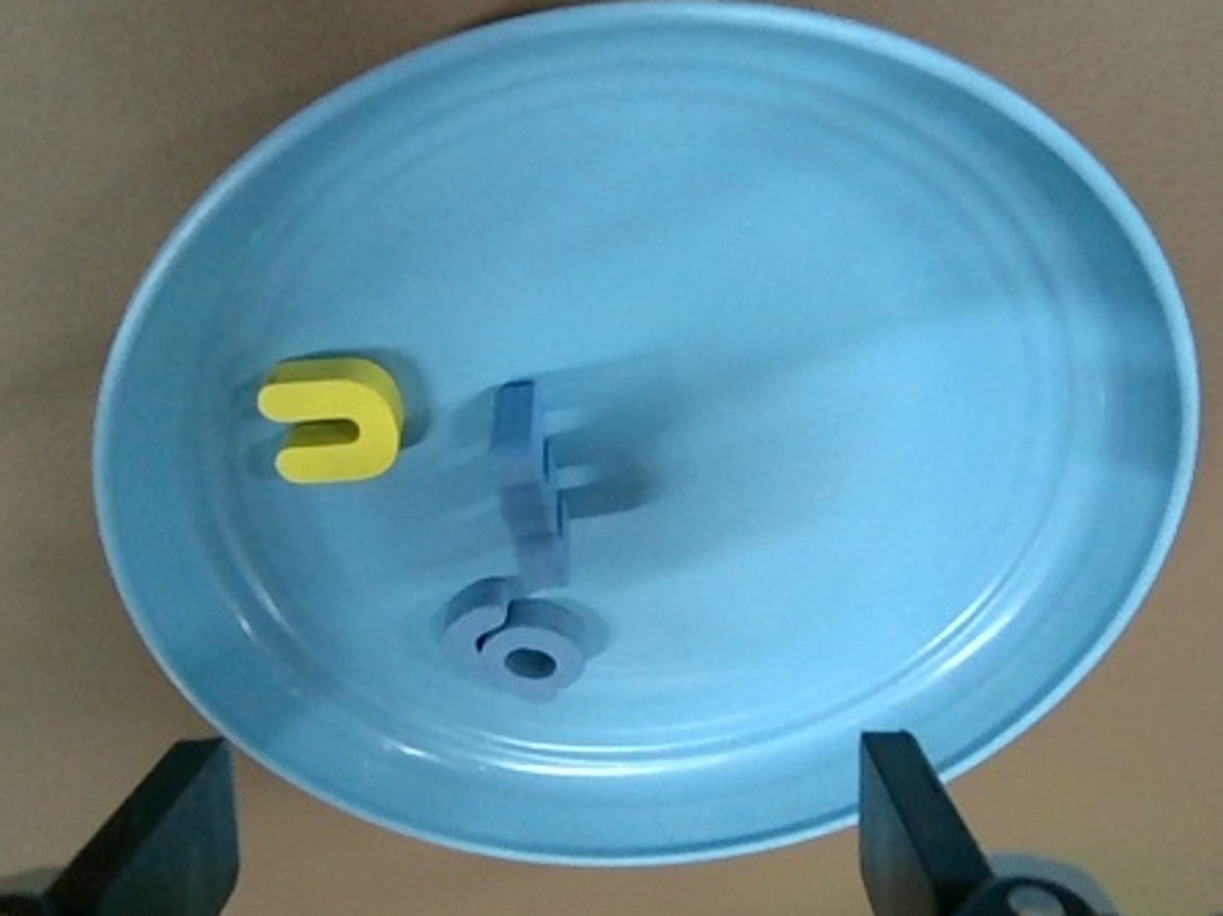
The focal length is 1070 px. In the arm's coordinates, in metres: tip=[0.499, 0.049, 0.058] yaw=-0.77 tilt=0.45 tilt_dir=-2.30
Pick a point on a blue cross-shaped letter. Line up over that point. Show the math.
Blue cross-shaped letter: at (536, 481)
Where the gripper would land: (555, 534)
Offset right in the image ≈ -0.003 m
Offset up in the image ≈ 0.014 m
Image right, in the arm's axes = (cos(yaw), sin(yaw)) = (cos(-0.77), sin(-0.77)) = (0.718, -0.696)
Image up, in the arm's axes = (-sin(yaw), cos(yaw)) = (0.696, 0.718)
Move = offset right × image right + offset up × image up = -0.003 × (0.718, -0.696) + 0.014 × (0.696, 0.718) = (0.008, 0.012) m
Target = tip + move = (0.499, 0.049) + (0.008, 0.012) = (0.507, 0.061) m
Length of the move = √(0.008² + 0.012²) = 0.014 m
Already lined up (within 0.02 m)? 0.014 < 0.02, so yes
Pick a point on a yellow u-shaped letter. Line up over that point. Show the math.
Yellow u-shaped letter: at (333, 423)
Where the gripper would land: (555, 534)
Offset right in the image ≈ -0.041 m
Offset up in the image ≈ 0.022 m
Image right, in the arm's axes = (cos(yaw), sin(yaw)) = (cos(-0.77), sin(-0.77)) = (0.718, -0.696)
Image up, in the arm's axes = (-sin(yaw), cos(yaw)) = (0.696, 0.718)
Move = offset right × image right + offset up × image up = -0.041 × (0.718, -0.696) + 0.022 × (0.696, 0.718) = (-0.014, 0.044) m
Target = tip + move = (0.499, 0.049) + (-0.014, 0.044) = (0.485, 0.093) m
Length of the move = √((-0.014)² + 0.044²) = 0.046 m
Already lined up (within 0.02 m)? 0.046 ≥ 0.02, so no
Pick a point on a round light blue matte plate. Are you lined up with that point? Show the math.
Round light blue matte plate: at (1051, 248)
Where the gripper would land: (555, 534)
Offset right in the image ≈ 0.088 m
Offset up in the image ≈ 0.057 m
Image right, in the arm's axes = (cos(yaw), sin(yaw)) = (cos(-0.77), sin(-0.77)) = (0.718, -0.696)
Image up, in the arm's axes = (-sin(yaw), cos(yaw)) = (0.696, 0.718)
Move = offset right × image right + offset up × image up = 0.088 × (0.718, -0.696) + 0.057 × (0.696, 0.718) = (0.103, -0.020) m
Target = tip + move = (0.499, 0.049) + (0.103, -0.020) = (0.602, 0.029) m
Length of the move = √(0.103² + (-0.020)²) = 0.105 m
Lined up (within 0.02 m)? 0.105 ≥ 0.02, so no
